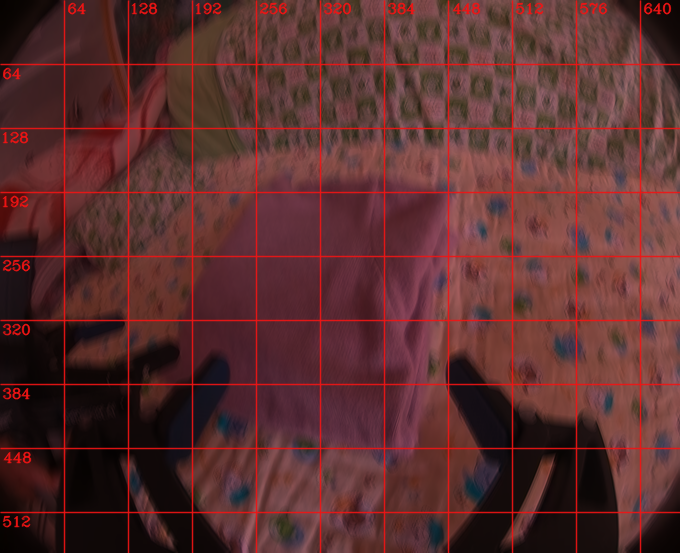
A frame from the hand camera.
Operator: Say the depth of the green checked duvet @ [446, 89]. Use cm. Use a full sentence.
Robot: The distance from the camera to the green checked duvet @ [446, 89] is 30.9 centimetres.
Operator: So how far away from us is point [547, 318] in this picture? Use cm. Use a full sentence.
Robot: In this image, the depth of point [547, 318] is roughly 18.3 centimetres.
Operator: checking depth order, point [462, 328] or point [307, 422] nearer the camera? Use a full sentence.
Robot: Between point [462, 328] and point [307, 422], the one more in the foreground is point [307, 422].
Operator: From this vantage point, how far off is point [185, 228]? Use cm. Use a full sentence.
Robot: The camera depth at point [185, 228] is 46.0 centimetres.
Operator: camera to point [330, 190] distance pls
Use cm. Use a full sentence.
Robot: In this image, the depth of point [330, 190] is roughly 31.7 centimetres.
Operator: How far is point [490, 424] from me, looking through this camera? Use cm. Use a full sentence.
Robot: The camera depth at point [490, 424] is 6.6 centimetres.
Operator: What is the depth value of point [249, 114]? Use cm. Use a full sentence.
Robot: Relative to the camera, point [249, 114] sits at a depth of 46.5 centimetres.
